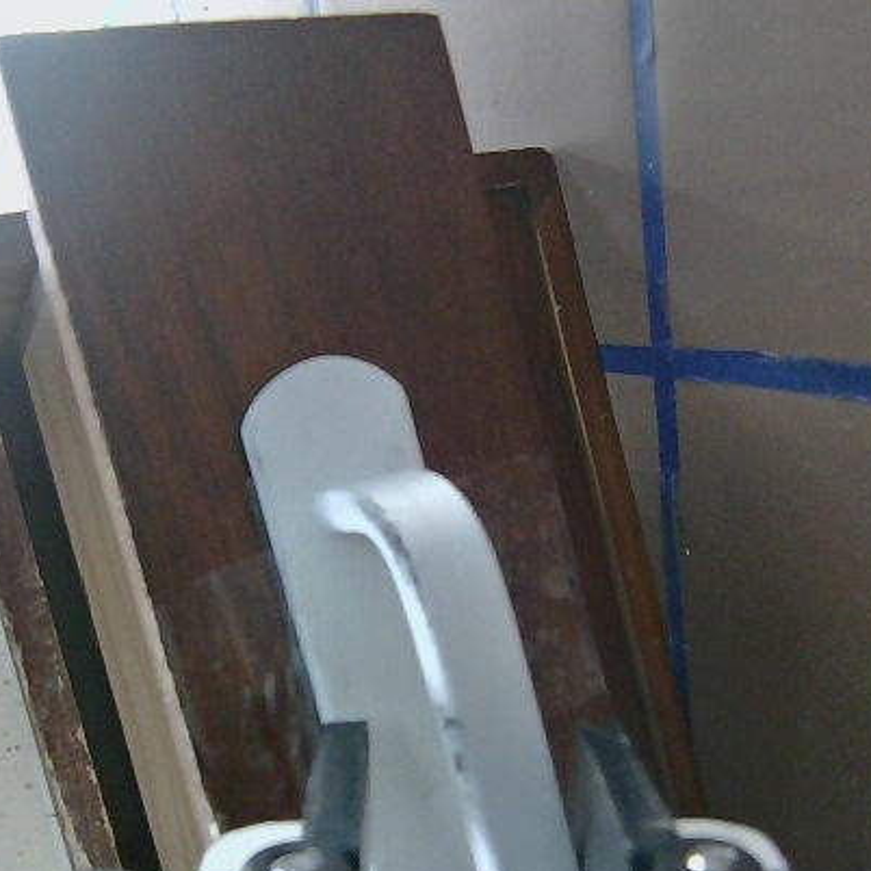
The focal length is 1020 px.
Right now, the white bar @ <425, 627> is 1.3 in from the gripper tips.
